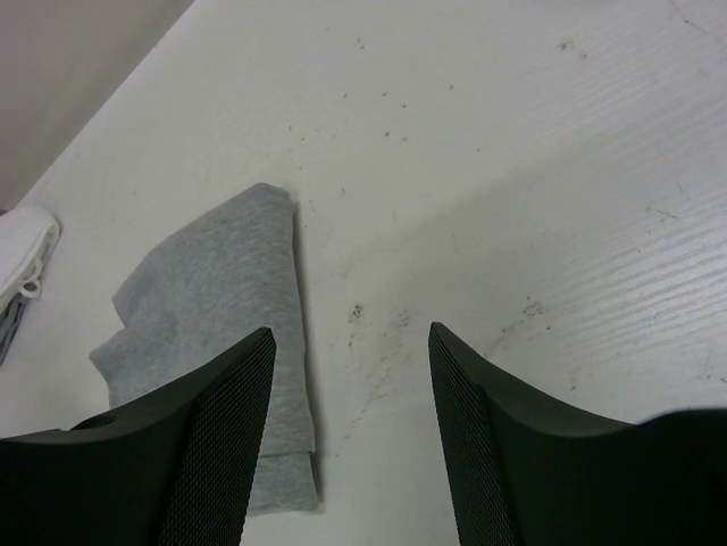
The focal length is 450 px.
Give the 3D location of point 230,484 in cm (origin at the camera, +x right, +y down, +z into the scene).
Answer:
(-3.1, 4.8, 10.2)

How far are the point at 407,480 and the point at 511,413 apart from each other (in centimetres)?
15.3

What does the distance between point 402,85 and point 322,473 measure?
0.230 metres

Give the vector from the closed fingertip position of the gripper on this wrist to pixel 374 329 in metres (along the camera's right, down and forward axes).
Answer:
(0.010, 0.009, 0.094)

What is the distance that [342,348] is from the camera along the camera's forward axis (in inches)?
9.94

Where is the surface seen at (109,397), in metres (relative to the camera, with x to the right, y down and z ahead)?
(-0.212, 0.100, 0.367)

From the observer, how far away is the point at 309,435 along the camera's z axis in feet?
0.789

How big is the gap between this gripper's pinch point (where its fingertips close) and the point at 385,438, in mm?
97

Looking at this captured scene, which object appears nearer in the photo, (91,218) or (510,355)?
(510,355)

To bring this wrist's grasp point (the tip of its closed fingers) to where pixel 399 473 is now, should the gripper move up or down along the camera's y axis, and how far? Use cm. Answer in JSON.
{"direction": "down", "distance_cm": 7.5}

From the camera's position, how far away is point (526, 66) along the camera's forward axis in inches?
8.84

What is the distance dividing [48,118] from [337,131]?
22.85 inches

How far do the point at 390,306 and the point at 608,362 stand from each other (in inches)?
4.21

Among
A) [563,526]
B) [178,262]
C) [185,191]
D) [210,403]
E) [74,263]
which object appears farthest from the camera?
[74,263]

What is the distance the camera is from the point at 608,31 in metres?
0.204

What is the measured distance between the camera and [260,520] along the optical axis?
0.260 metres

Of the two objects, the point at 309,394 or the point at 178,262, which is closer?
the point at 309,394

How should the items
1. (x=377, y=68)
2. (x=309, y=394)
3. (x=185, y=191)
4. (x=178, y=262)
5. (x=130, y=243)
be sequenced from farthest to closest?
(x=130, y=243)
(x=185, y=191)
(x=178, y=262)
(x=377, y=68)
(x=309, y=394)

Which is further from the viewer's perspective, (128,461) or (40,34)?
(40,34)

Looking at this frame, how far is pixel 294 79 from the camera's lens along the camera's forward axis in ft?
1.123

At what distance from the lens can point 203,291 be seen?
305 millimetres

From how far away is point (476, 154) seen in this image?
230 millimetres

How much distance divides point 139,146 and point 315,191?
302mm

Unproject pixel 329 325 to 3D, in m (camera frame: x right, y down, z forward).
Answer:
(-0.021, 0.028, 0.262)

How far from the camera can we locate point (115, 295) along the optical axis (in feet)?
1.324

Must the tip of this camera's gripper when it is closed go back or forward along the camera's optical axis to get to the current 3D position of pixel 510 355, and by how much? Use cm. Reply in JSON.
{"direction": "forward", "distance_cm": 4.7}

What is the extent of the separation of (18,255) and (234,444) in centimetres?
61.5
